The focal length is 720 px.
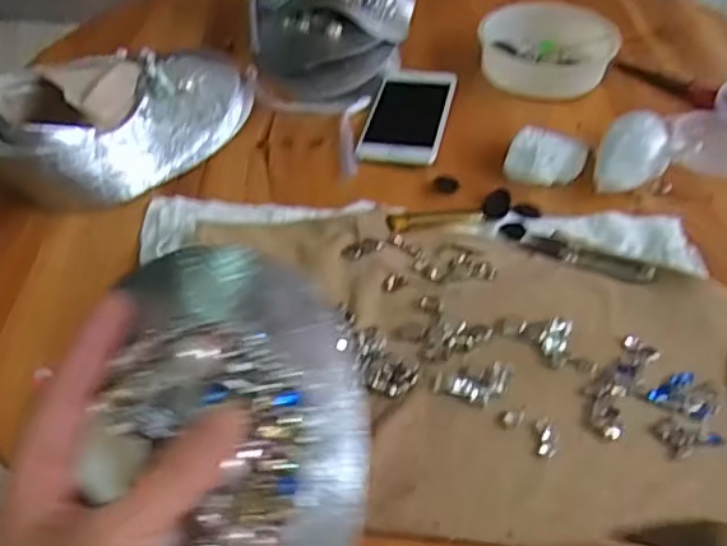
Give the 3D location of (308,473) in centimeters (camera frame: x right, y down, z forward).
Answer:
(-2.2, 8.0, 28.9)

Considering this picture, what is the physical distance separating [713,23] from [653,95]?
0.759 feet

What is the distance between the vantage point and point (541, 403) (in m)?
0.48

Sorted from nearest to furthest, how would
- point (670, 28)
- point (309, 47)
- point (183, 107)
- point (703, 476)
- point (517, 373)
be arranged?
1. point (703, 476)
2. point (517, 373)
3. point (183, 107)
4. point (309, 47)
5. point (670, 28)

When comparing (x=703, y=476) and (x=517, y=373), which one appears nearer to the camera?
(x=703, y=476)

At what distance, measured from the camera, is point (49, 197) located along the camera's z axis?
592 mm

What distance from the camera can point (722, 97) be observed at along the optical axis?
752mm

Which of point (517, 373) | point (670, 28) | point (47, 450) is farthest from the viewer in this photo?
point (670, 28)

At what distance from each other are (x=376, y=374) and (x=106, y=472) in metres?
0.25

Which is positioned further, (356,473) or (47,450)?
(356,473)

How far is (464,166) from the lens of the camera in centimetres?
67.0

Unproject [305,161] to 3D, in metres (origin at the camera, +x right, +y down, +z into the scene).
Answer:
(-0.055, -0.105, 0.681)

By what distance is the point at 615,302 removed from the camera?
54.7 centimetres

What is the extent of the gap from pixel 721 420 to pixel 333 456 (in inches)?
12.30

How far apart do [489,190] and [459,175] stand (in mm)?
31

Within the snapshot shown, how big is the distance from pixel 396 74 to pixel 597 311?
0.36 metres

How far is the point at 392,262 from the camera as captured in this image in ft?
1.87

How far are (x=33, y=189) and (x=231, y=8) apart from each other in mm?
403

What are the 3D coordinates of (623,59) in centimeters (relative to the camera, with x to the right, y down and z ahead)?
(29.8, -24.5, 83.2)

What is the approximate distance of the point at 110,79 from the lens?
62.9 cm

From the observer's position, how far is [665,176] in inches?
26.43

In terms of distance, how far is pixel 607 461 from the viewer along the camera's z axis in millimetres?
454

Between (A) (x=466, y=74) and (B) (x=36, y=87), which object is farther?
(A) (x=466, y=74)
